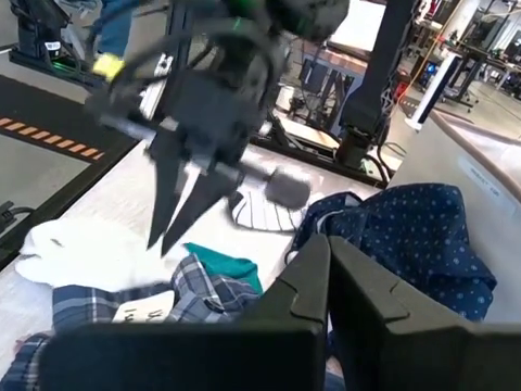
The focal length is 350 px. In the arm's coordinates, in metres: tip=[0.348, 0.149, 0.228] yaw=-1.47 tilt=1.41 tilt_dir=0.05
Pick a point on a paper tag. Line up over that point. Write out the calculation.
Paper tag: at (504, 202)
Going straight down, the gripper lands: below the picture
Gap right in the picture ≈ 0.211 m
Gap up in the picture ≈ 0.199 m
Picture right, in the arm's axes = (cos(yaw), sin(yaw)) = (cos(-1.47), sin(-1.47)) = (0.101, -0.995)
Picture up, in the arm's axes = (-sin(yaw), cos(yaw)) = (0.995, 0.101)
Move = gap right · picture right + gap up · picture up = 0.211 · (0.101, -0.995) + 0.199 · (0.995, 0.101) = (0.219, -0.190) m
Goal = tip + move = (0.348, 0.149) + (0.219, -0.190) = (0.567, -0.041) m
Distance to move = √(0.219² + (-0.190)²) = 0.290 m
Lined up before moving (within 0.02 m)? 0.290 ≥ 0.02, so no
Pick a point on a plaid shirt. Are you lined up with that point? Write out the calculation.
Plaid shirt: at (79, 305)
Going straight down, the gripper lands: below the picture
Gap right in the picture ≈ -0.111 m
Gap up in the picture ≈ 0.075 m
Picture right, in the arm's axes = (cos(yaw), sin(yaw)) = (cos(-1.47), sin(-1.47)) = (0.101, -0.995)
Picture up, in the arm's axes = (-sin(yaw), cos(yaw)) = (0.995, 0.101)
Move = gap right · picture right + gap up · picture up = -0.111 · (0.101, -0.995) + 0.075 · (0.995, 0.101) = (0.063, 0.118) m
Goal = tip + move = (0.348, 0.149) + (0.063, 0.118) = (0.411, 0.267) m
Distance to move = √(0.063² + 0.118²) = 0.134 m
Lined up (within 0.02 m)? 0.134 ≥ 0.02, so no
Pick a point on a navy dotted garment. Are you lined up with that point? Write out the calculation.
Navy dotted garment: at (405, 226)
Going straight down, the gripper lands: below the picture
Gap right in the picture ≈ 0.145 m
Gap up in the picture ≈ 0.220 m
Picture right, in the arm's axes = (cos(yaw), sin(yaw)) = (cos(-1.47), sin(-1.47)) = (0.101, -0.995)
Picture up, in the arm's axes = (-sin(yaw), cos(yaw)) = (0.995, 0.101)
Move = gap right · picture right + gap up · picture up = 0.145 · (0.101, -0.995) + 0.220 · (0.995, 0.101) = (0.234, -0.122) m
Goal = tip + move = (0.348, 0.149) + (0.234, -0.122) = (0.582, 0.027) m
Distance to move = √(0.234² + (-0.122)²) = 0.264 m
Lined up (within 0.02 m)? 0.264 ≥ 0.02, so no
